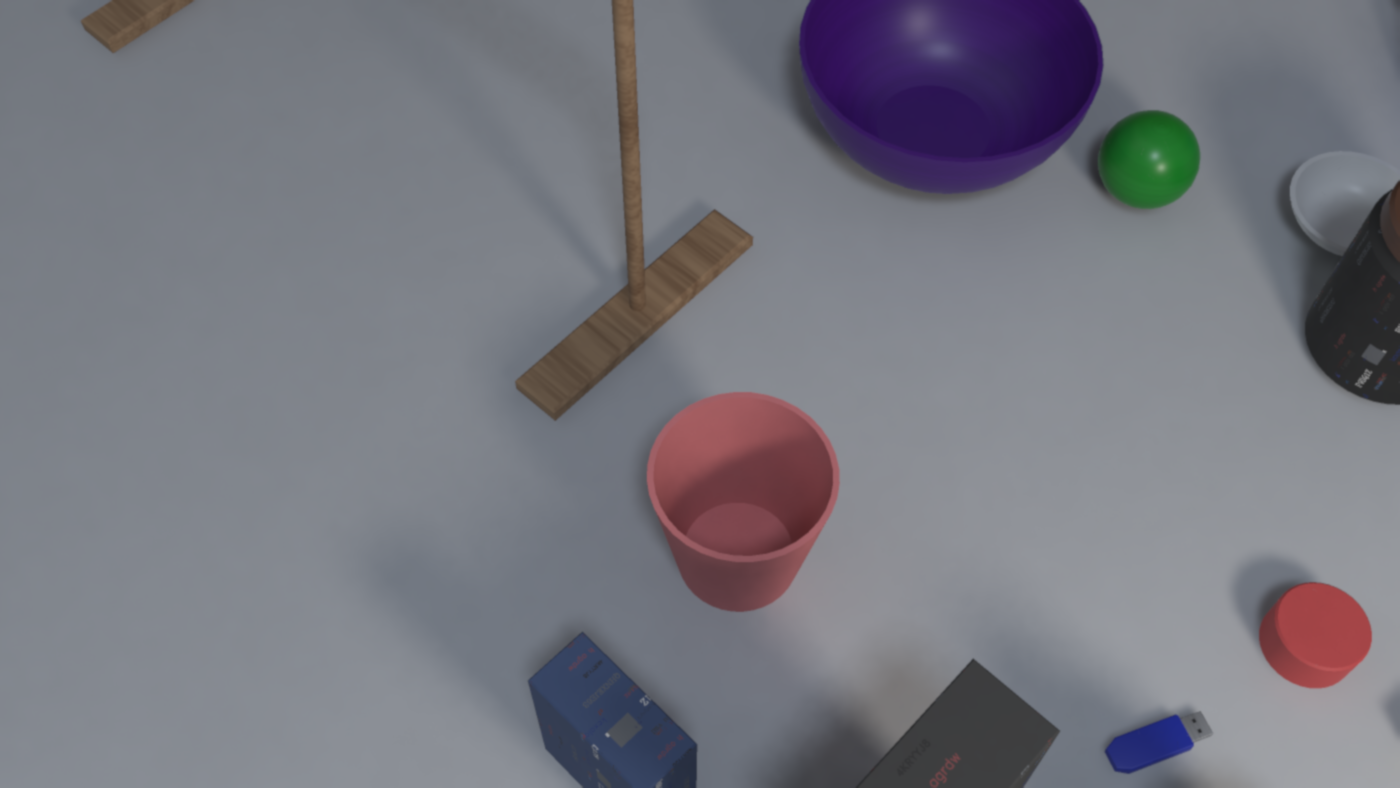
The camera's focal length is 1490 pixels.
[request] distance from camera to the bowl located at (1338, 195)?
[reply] 87.7 centimeters.
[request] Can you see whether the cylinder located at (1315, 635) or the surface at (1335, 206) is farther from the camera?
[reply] The surface at (1335, 206).
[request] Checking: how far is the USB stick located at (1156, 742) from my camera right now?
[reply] 70.0 centimeters.
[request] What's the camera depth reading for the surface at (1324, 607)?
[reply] 71.7 centimeters.
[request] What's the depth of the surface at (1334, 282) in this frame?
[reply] 78.7 centimeters.
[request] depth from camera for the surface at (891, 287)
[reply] 84.5 centimeters.
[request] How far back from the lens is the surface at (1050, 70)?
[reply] 88.9 centimeters.
